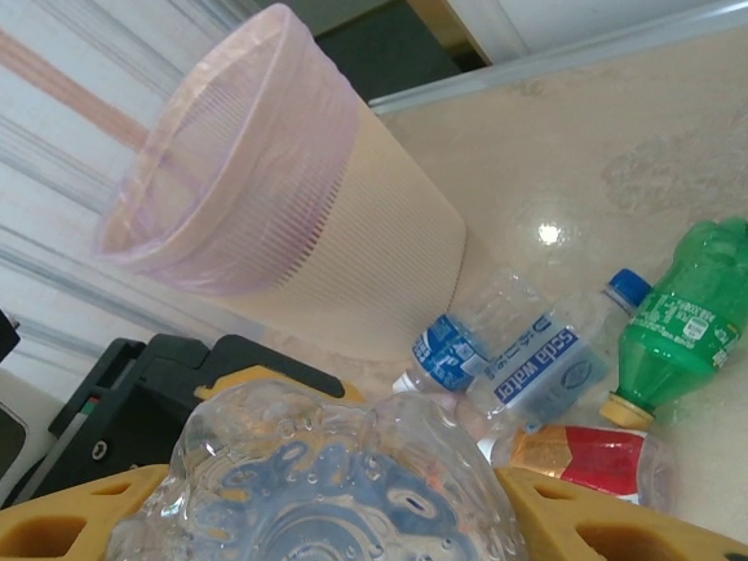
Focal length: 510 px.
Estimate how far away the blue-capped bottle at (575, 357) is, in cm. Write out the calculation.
Actual span ~ 15.3 cm
Endpoints: (503, 426), (650, 286)
Span in pixels = sqrt((650 - 503)**2 + (426 - 286)**2) = 203 px
Depth = focal length * actual span / span in pixels = 510 * 15.3 / 203 = 38.4 cm
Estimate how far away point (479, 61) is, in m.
0.776
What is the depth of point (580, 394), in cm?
40.5
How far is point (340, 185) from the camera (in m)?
0.424
